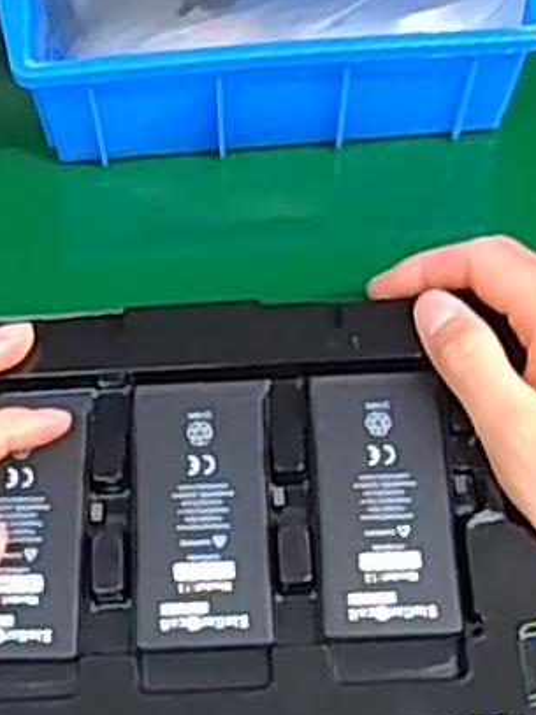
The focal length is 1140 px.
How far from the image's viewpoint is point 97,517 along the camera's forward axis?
0.364 meters

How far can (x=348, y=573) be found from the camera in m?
0.356

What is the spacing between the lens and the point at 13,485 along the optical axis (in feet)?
1.210

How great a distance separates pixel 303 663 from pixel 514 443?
0.306 ft

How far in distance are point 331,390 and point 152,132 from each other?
0.138 meters

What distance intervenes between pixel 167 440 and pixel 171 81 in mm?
140

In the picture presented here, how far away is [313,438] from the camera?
37.4 centimetres

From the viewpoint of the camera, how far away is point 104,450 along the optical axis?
14.69 inches

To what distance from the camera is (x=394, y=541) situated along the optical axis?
360mm

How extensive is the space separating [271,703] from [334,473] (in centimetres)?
7.7

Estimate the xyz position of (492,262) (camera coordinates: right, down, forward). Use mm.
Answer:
(73, -30, 378)

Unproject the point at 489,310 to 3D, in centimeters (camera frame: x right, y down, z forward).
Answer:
(7.3, -1.5, 38.0)

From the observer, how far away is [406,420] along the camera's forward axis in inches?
14.83

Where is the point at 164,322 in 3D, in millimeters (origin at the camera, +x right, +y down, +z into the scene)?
(-36, -12, 392)

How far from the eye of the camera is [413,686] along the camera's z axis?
34.1 cm

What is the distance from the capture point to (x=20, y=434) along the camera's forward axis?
360mm

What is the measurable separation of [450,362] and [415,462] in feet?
0.115
